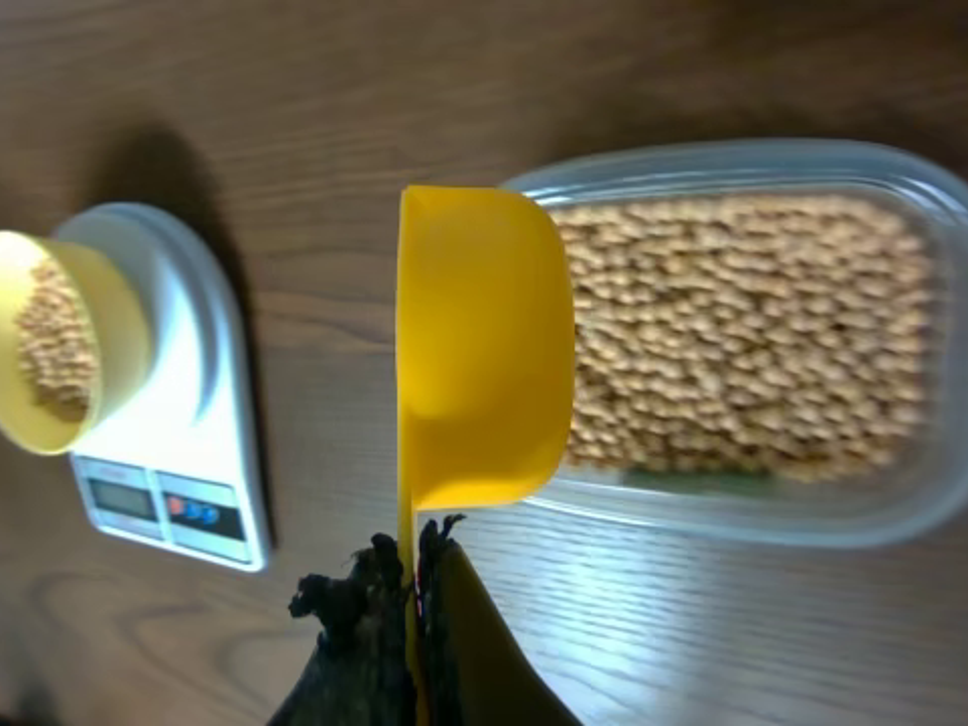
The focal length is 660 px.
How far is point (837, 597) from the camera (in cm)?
26.1
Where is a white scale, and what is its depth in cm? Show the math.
Position in the image: (166, 460)
Endpoints: (135, 205), (176, 551)
Size in the image = √((176 − 135)² + (551 − 205)²) = 348 px
Real size ≈ 21.9 cm
Depth = focal length × real size ÷ size in the image = 660 × 21.9 ÷ 348 = 41.5 cm
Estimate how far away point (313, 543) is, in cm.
38.7
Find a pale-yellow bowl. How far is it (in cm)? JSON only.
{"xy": [1, 259], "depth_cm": 35.1}
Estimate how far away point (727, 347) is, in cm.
22.1
